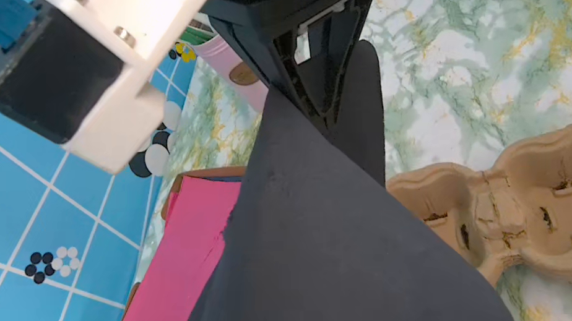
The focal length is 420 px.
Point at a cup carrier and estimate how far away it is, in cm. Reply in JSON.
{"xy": [570, 200], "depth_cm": 34.5}
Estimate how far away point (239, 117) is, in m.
0.683
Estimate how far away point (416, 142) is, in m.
0.475
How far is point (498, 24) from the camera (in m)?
0.500
